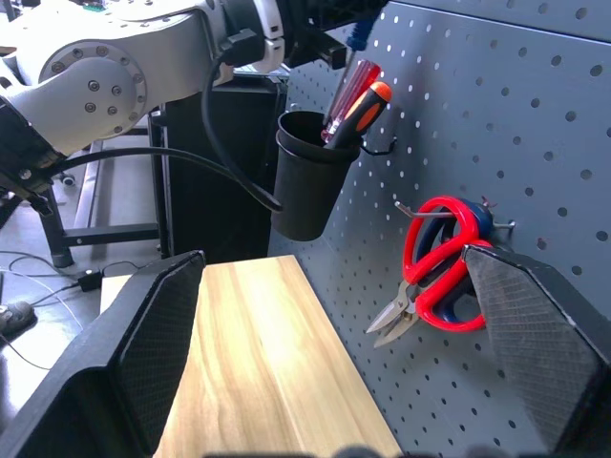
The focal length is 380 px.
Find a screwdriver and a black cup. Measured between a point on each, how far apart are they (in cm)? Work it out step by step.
Screwdriver: pixel (369, 105), depth ≈ 30.6 cm
Black cup: pixel (310, 176), depth ≈ 32.8 cm
Offset in the image plane ≈ 7.3 cm
Depth offset = 32.8 − 30.6 = 2.2 cm
Distance = √(offset in the image plane² + depth offset²) = √(7.3² + 2.2²) = 7.6 cm
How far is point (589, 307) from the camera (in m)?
0.069
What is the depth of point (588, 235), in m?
0.194
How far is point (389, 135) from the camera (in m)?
0.343
